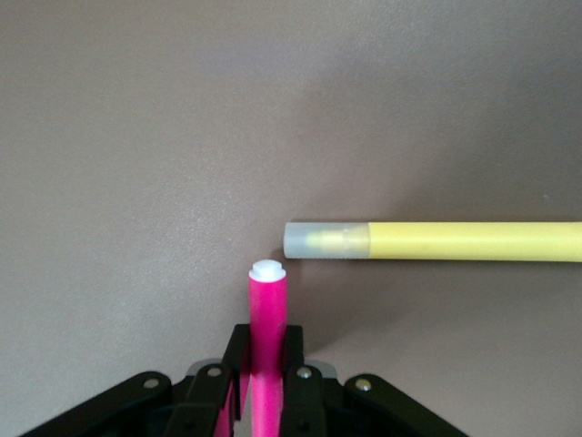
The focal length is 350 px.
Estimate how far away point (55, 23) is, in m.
0.155
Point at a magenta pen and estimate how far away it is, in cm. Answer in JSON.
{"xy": [267, 281], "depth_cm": 14.0}
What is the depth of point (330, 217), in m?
0.157
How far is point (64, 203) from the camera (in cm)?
16.8
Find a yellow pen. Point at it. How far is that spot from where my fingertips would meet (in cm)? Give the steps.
Where the fingertips would meet: at (270, 348), depth ≈ 16.4 cm
Yellow pen: at (477, 240), depth ≈ 14.6 cm
Ahead = object depth - fingertip depth = 14.6 - 16.4 = -1.8 cm
Right of the fingertips ≈ 8.8 cm
Down from the fingertips ≈ -5.1 cm
Distance = sqrt(ahead^2 + right^2 + down^2) = sqrt((-1.8)^2 + 8.8^2 + (-5.1)^2) = 10.3 cm
